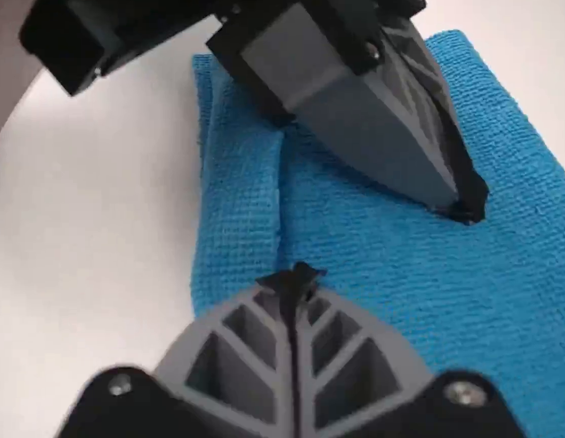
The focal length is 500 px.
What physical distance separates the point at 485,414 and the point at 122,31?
0.297ft

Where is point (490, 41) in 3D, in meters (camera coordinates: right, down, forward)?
(0.104, -0.087, 0.230)

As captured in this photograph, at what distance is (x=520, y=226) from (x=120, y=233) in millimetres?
119

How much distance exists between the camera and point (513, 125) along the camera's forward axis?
17.0cm

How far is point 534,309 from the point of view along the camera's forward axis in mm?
131

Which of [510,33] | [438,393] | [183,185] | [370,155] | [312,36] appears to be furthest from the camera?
[510,33]

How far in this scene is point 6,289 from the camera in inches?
5.06

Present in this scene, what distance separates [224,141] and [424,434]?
101 mm

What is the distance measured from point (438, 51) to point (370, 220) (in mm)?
94

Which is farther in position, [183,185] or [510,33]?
[510,33]

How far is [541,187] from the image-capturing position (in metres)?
0.153

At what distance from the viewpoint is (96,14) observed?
0.085m

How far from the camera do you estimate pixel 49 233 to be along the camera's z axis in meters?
0.141

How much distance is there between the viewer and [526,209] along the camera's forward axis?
15.0 cm

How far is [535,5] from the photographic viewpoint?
0.263 m

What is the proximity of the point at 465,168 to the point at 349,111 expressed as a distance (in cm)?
4.6

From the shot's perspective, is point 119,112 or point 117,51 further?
point 119,112

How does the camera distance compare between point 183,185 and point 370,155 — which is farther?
point 183,185

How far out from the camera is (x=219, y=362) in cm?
9.1

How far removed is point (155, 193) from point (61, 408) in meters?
0.067

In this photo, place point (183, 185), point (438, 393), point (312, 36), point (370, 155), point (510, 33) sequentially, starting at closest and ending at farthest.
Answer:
1. point (438, 393)
2. point (312, 36)
3. point (370, 155)
4. point (183, 185)
5. point (510, 33)

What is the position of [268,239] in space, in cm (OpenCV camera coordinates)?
(-0.4, 0.6, 13.2)

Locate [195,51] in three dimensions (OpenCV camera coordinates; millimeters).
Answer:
(-37, -71, 203)
